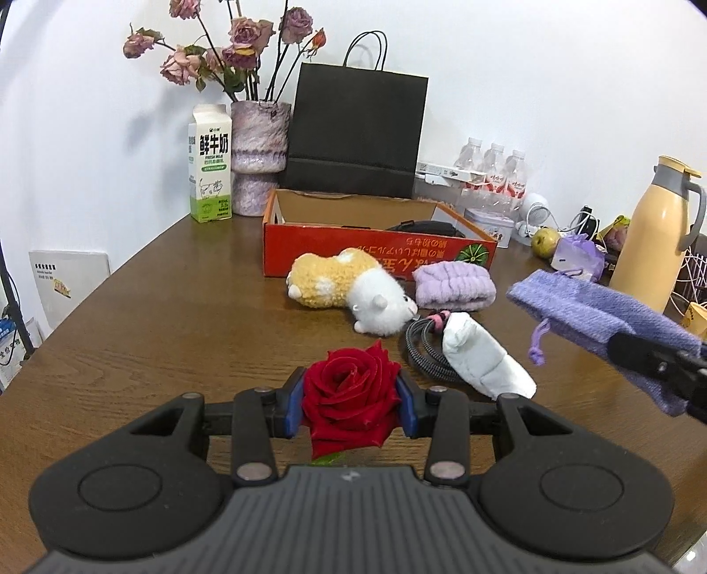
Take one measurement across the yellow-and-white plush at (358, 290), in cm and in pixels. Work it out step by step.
Real span ≈ 13.6 cm
Edges: (296, 259), (412, 317)
Apparent span = √((412 − 296)² + (317 − 259)²) = 130 px
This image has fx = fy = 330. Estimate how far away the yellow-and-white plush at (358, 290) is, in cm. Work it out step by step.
Depth = focal length × real span ÷ apparent span = 330 × 13.6 ÷ 130 = 34.5 cm
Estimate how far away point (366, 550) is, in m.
0.04
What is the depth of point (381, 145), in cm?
59.4
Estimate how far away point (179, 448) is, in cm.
6.3
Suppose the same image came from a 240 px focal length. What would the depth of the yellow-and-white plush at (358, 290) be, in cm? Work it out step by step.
Depth = focal length × real span ÷ apparent span = 240 × 13.6 ÷ 130 = 25.1 cm
